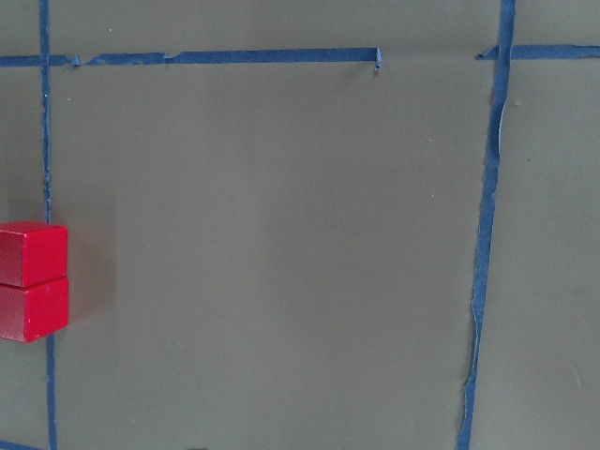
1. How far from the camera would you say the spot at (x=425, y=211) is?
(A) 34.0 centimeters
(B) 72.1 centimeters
A
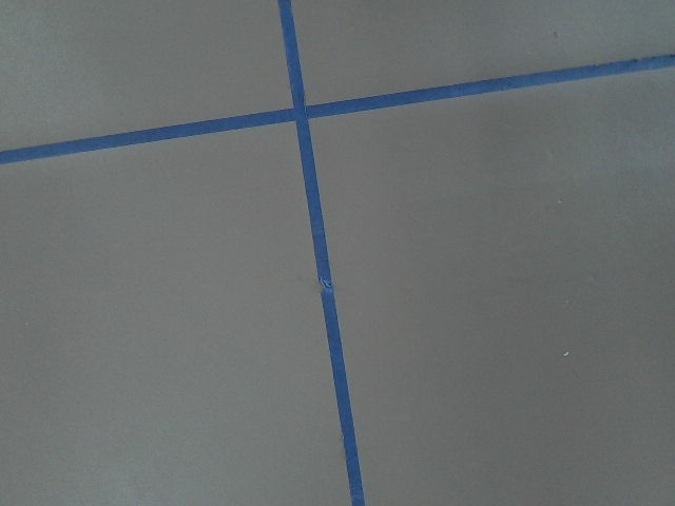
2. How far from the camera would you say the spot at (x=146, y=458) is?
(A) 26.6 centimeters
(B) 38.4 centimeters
B
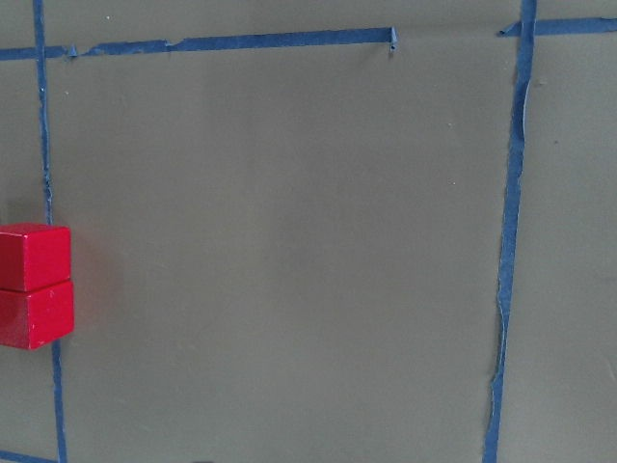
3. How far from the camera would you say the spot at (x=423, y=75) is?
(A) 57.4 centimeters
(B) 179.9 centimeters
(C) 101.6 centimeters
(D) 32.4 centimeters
D
